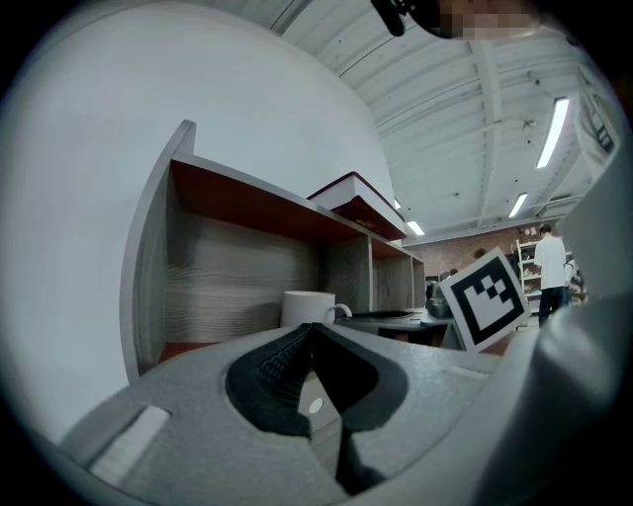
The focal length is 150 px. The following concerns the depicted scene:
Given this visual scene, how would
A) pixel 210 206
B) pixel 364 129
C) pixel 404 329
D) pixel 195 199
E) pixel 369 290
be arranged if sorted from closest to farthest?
pixel 404 329, pixel 195 199, pixel 210 206, pixel 369 290, pixel 364 129

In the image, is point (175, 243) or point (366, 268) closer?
point (175, 243)

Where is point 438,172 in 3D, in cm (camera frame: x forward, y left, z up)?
(186.5, -204.1, 130.2)

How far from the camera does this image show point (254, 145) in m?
0.286

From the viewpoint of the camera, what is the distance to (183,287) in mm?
178

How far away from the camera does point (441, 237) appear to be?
374.6 cm

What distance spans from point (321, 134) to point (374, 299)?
0.636 meters

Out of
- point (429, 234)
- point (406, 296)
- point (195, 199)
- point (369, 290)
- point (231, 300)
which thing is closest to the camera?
point (195, 199)

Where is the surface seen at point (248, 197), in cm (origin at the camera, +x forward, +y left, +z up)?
(16.1, 7.7, 6.4)

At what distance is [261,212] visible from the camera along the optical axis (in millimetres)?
202

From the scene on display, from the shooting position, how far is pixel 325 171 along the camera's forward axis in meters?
0.436

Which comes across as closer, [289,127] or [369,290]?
[369,290]

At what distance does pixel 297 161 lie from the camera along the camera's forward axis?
36.4cm

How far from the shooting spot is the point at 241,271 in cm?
24.4

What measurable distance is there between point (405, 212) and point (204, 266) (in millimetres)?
4026

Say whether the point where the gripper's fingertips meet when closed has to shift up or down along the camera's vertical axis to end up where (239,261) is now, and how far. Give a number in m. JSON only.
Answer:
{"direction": "up", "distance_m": 0.036}

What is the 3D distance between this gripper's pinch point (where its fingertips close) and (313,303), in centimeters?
8.8

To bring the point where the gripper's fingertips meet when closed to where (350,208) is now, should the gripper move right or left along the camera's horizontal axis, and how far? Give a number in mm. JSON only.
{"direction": "right", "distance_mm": 42}

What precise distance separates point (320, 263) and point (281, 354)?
0.977ft

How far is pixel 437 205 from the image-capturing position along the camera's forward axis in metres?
2.708

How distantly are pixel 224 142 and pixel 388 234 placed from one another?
39.8 centimetres

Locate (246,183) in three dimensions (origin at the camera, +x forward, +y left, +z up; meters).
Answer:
(0.135, 0.068, 0.069)

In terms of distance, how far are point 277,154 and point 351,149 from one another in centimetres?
43.5

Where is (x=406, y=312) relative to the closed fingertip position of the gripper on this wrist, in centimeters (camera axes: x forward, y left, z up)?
(4.9, -10.6, -2.3)

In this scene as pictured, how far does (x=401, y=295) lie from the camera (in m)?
0.472

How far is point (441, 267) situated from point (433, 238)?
936mm

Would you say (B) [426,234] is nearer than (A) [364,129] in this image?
No
